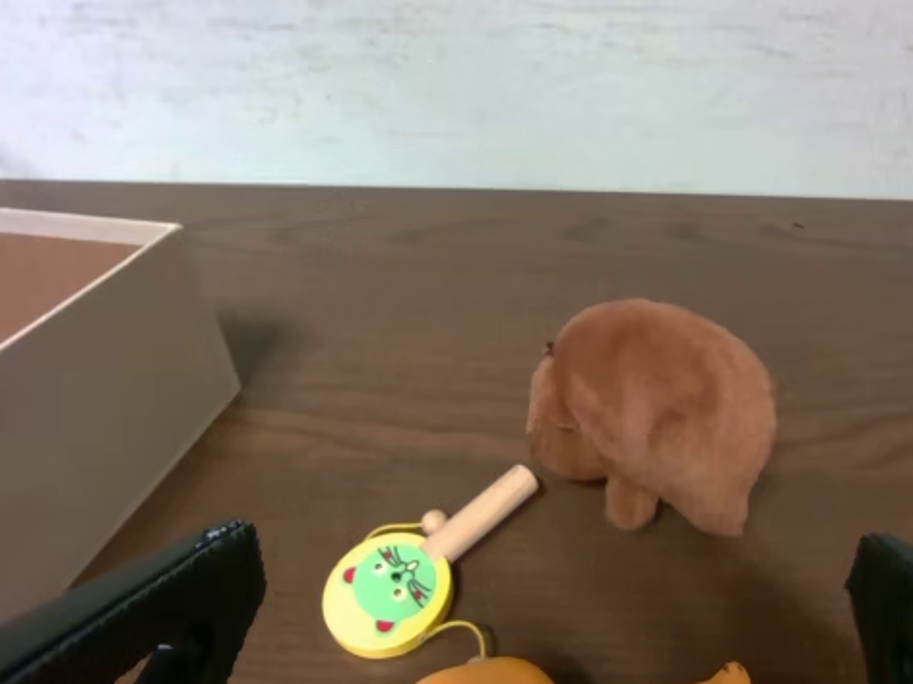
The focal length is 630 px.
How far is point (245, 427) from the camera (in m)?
0.330
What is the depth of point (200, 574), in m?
0.082
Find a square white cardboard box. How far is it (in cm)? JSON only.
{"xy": [88, 378], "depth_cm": 25.1}
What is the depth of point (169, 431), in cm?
30.2
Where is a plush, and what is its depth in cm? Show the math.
Position in the image: (654, 407)
Edges: (533, 375), (766, 459)
Size in the image = √((766 - 533)² + (459 - 375)²) = 248 px
Real size ≈ 10.6 cm
Distance from the camera = focal length × real size / size in the image = 630 × 10.6 / 248 = 26.9 cm
